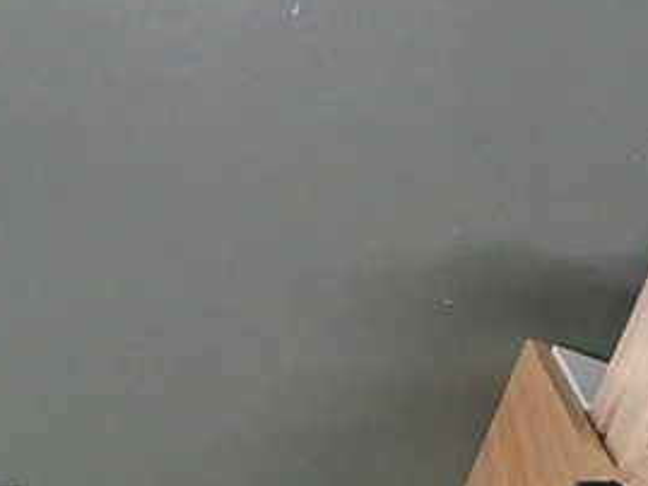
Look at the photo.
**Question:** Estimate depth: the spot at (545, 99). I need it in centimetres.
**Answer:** about 56.1 cm

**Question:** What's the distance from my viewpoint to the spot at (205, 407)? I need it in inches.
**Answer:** about 24.3 in

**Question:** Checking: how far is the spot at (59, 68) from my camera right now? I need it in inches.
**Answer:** about 22.7 in

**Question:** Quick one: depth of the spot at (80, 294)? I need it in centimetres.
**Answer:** about 60.6 cm

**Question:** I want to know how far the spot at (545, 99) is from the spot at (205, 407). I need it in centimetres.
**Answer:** about 29.2 cm

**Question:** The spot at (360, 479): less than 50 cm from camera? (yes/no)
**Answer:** no

